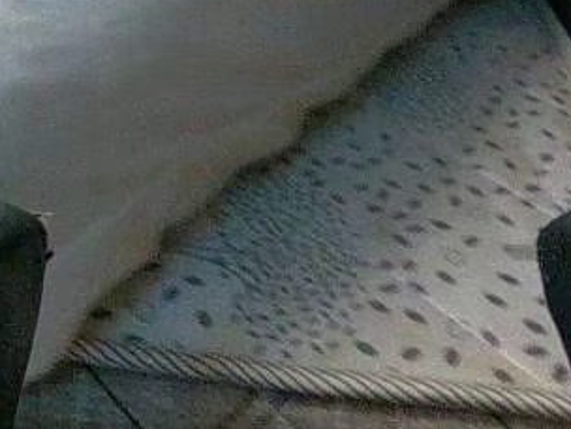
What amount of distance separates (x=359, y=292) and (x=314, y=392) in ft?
0.170

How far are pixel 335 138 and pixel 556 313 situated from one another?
0.296 m

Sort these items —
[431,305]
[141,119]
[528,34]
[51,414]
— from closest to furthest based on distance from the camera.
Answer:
[141,119] → [51,414] → [431,305] → [528,34]

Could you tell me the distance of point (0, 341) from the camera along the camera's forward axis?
8.3 centimetres

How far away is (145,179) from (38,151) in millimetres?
49

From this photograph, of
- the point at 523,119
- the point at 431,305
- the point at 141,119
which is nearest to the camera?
the point at 141,119

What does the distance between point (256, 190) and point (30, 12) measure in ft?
0.552

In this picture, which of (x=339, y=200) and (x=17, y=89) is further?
(x=339, y=200)

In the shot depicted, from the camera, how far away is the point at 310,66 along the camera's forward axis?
310 millimetres

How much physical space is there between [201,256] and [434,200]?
0.394ft

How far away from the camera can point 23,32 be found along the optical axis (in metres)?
0.195

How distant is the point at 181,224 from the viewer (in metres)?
0.323

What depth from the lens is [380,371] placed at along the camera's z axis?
0.951 ft

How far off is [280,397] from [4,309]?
0.679ft

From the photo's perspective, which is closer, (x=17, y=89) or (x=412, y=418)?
(x=17, y=89)

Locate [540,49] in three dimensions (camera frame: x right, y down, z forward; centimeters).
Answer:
(16.3, -10.6, 49.9)

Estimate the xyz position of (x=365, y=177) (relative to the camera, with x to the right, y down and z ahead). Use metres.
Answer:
(0.038, -0.018, 0.372)

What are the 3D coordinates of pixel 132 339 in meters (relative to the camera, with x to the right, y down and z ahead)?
(-0.056, 0.046, 0.280)

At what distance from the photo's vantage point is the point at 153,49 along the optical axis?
0.734 feet

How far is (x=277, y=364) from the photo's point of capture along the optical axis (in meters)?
0.284

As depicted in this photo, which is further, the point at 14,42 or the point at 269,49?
the point at 269,49

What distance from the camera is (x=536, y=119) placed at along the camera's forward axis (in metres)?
0.434

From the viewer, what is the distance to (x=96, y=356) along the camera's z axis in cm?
27.3
